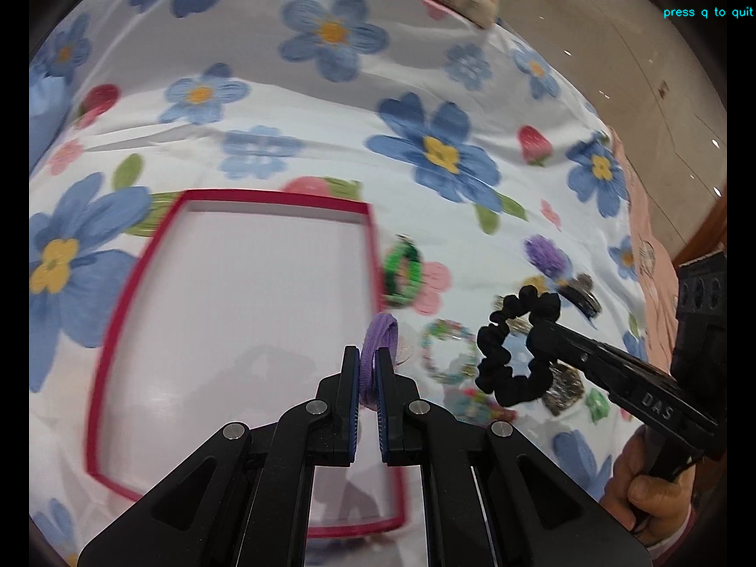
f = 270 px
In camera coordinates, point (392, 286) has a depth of 9.9 inches.
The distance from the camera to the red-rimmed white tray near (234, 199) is 10.0 inches.
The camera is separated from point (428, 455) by 2.4 inches.
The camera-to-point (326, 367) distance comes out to 7.6 inches.
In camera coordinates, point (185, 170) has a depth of 10.4 inches.
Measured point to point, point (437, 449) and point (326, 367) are 5.5 inches apart.
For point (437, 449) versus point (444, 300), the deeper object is point (444, 300).
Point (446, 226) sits 12.8 inches from the camera.
